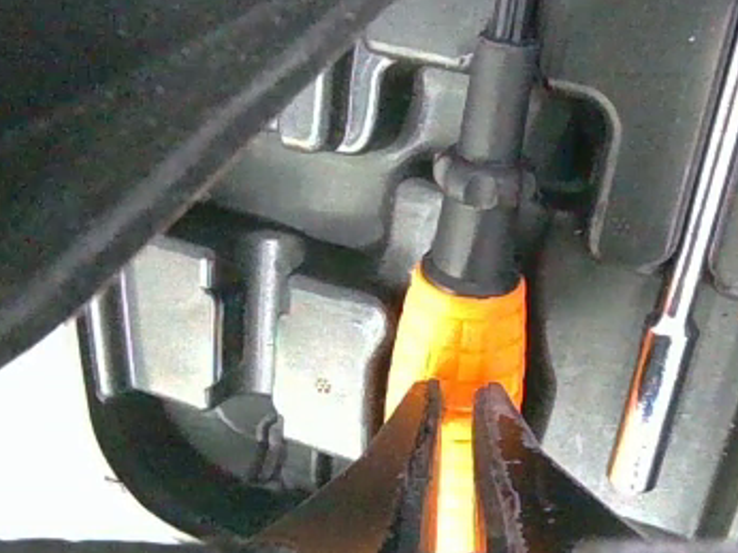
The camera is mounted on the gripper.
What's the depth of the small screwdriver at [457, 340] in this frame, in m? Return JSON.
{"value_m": 0.143}

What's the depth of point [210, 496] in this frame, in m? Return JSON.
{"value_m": 0.196}

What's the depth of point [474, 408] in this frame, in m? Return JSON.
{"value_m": 0.125}

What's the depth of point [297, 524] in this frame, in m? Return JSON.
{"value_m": 0.085}

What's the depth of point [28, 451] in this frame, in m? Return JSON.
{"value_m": 0.256}

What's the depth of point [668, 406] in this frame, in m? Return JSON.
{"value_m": 0.141}

